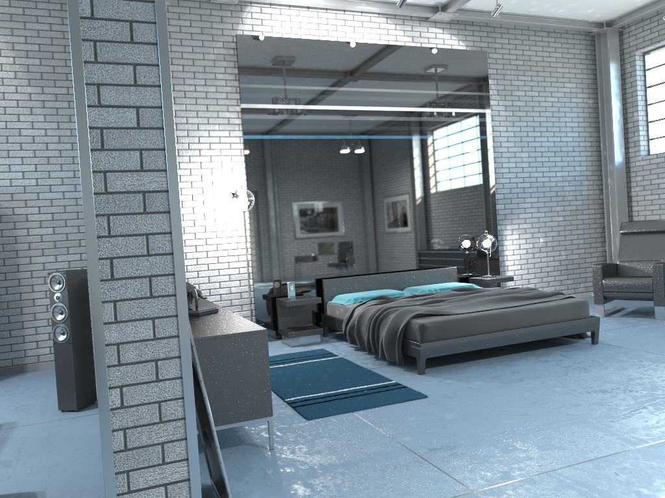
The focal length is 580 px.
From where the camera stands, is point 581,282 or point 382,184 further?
point 581,282

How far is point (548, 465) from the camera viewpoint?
278 centimetres

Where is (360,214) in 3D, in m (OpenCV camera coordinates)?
(0.34, -0.42, 7.02)

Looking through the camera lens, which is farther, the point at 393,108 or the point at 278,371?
the point at 393,108

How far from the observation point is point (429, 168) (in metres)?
7.38

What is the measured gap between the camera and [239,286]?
6.62m

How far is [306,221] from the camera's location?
6767mm

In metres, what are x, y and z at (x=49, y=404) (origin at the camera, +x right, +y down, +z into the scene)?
(-2.22, 1.22, 4.52)

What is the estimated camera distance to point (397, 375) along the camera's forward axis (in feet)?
15.4

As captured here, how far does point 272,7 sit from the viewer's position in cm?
677

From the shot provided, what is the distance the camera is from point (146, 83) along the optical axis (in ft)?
6.41

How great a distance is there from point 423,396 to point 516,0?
220 inches

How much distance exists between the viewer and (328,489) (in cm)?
269

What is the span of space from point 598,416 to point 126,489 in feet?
8.93

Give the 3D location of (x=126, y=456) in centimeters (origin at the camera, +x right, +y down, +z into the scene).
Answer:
(-69, 70, 193)

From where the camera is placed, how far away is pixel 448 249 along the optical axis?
24.6 ft

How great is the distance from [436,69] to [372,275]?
9.25ft

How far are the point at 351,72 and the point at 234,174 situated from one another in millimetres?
1897

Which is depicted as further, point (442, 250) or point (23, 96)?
point (442, 250)

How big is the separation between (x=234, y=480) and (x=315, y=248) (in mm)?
4134

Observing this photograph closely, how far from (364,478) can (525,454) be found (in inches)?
33.5

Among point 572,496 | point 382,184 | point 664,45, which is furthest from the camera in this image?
point 664,45

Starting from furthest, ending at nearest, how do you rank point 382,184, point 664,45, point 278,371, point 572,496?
point 664,45 → point 382,184 → point 278,371 → point 572,496
